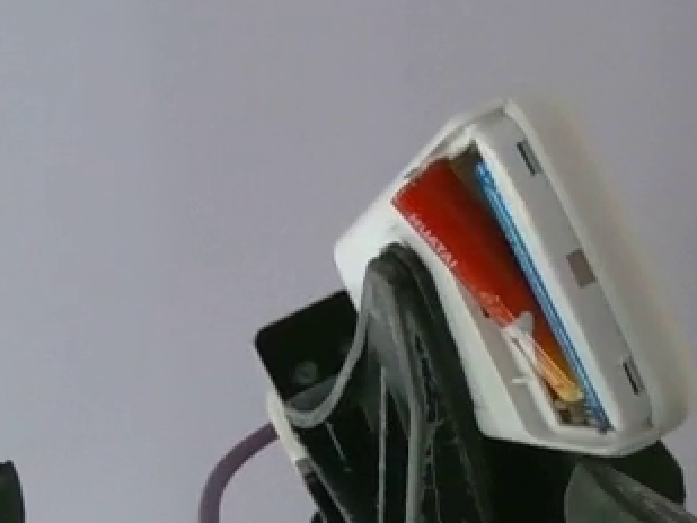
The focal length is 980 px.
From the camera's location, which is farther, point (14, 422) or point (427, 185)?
point (14, 422)

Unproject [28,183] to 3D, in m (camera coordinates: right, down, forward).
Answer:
(-0.224, -0.054, 0.680)

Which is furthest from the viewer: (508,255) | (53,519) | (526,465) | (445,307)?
(53,519)

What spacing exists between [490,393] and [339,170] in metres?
0.53

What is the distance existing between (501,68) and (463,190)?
1.894ft

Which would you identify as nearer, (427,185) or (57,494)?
(427,185)

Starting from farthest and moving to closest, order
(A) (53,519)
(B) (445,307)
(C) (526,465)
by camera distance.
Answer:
(A) (53,519)
(C) (526,465)
(B) (445,307)

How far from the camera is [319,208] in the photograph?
0.69 meters

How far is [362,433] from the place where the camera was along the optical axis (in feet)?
0.80

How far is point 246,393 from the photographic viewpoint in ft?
2.24

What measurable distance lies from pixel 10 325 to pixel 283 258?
198mm

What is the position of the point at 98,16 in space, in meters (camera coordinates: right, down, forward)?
(-0.174, -0.168, 0.686)

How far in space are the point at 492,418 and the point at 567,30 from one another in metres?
0.58

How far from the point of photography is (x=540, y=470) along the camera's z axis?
205 mm

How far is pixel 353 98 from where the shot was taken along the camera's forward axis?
2.277ft

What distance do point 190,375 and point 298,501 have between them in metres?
0.12

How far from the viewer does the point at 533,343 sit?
14.4cm

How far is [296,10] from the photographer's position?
2.277ft

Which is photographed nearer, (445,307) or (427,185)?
(427,185)

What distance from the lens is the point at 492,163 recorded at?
0.441 ft

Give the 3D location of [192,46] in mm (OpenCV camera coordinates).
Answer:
(-109, -148, 689)

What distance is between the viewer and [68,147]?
682 mm

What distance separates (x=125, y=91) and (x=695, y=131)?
1.316ft
